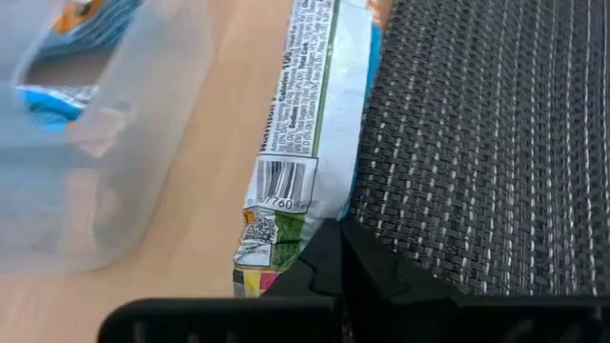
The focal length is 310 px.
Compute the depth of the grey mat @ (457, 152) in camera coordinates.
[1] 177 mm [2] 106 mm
[2] 106 mm
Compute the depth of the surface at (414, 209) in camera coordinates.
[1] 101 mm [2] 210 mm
[1] 101 mm
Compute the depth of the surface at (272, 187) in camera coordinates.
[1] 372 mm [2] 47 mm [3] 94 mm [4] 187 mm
[3] 94 mm
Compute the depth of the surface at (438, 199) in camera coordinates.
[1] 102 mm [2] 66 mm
[1] 102 mm
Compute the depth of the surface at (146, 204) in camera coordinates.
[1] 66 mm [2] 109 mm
[2] 109 mm
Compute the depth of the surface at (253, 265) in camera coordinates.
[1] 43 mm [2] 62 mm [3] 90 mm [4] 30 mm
[3] 90 mm
